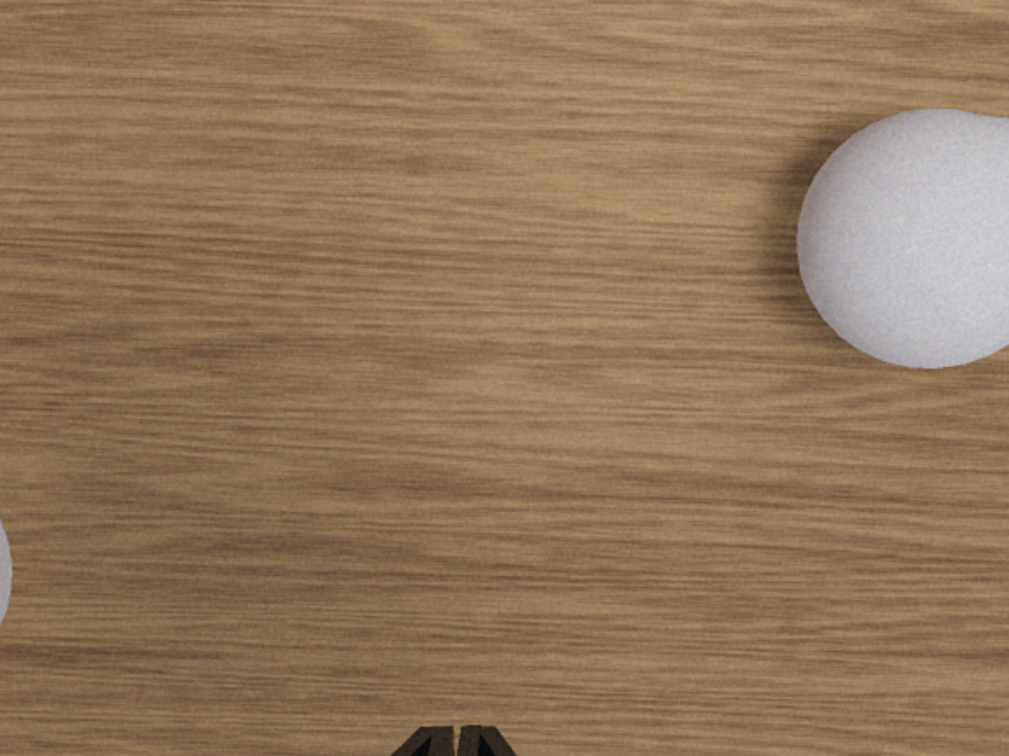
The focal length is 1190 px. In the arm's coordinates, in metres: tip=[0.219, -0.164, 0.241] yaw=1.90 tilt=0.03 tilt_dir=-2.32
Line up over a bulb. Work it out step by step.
Bulb: at (994, 215)
Where the gripper would land: (515, 395)
Gap right in the image ≈ 0.090 m
Gap up in the image ≈ 0.044 m
Image right, in the arm's axes = (cos(yaw), sin(yaw)) = (cos(1.90), sin(1.90)) = (-0.323, 0.946)
Image up, in the arm's axes = (-sin(yaw), cos(yaw)) = (-0.946, -0.323)
Move = gap right × image right + gap up × image up = 0.090 × (-0.323, 0.946) + 0.044 × (-0.946, -0.323) = (-0.071, 0.071) m
Target = tip + move = (0.219, -0.164) + (-0.071, 0.071) = (0.148, -0.093) m
Distance to move = √((-0.071)² + 0.071²) = 0.100 m
Lined up before the move (within 0.02 m)? 0.100 ≥ 0.02, so no
